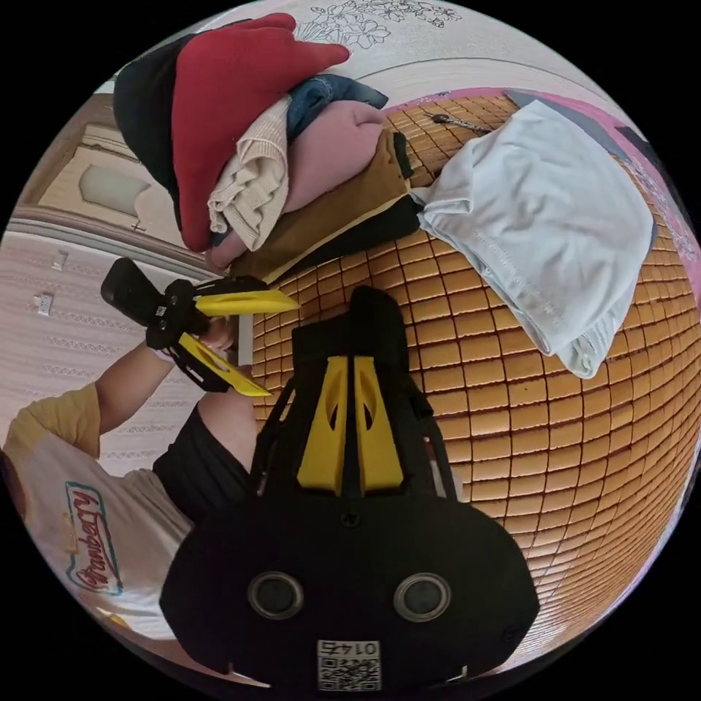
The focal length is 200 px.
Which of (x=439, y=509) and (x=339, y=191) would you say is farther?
(x=339, y=191)

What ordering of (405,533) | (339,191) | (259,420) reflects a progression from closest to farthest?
(405,533), (339,191), (259,420)

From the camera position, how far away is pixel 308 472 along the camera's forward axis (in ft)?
0.20

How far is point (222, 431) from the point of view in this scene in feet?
1.02

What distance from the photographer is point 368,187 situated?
141mm

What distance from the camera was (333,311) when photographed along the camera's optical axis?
242 millimetres

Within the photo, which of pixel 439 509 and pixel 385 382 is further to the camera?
pixel 385 382

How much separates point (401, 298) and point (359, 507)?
0.601 ft

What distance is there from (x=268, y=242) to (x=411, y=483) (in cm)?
27.0

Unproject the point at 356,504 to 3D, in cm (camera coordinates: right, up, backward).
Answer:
(0.1, -4.0, -4.6)

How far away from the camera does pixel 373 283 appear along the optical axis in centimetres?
21.5

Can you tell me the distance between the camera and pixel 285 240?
0.20 meters

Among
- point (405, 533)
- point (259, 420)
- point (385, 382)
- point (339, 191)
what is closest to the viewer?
point (405, 533)

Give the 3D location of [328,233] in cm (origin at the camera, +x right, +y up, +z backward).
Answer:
(-2.4, 12.0, -17.8)

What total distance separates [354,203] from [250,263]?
171 mm

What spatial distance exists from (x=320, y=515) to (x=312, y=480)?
1.5 cm

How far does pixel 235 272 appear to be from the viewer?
0.27m

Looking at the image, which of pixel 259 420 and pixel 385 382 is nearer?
pixel 385 382

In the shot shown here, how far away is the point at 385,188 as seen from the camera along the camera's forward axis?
0.445 feet

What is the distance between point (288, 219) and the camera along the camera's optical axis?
19.5 cm

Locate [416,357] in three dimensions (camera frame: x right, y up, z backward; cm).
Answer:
(5.8, -0.2, -18.1)

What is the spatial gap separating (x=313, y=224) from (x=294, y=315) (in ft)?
0.42
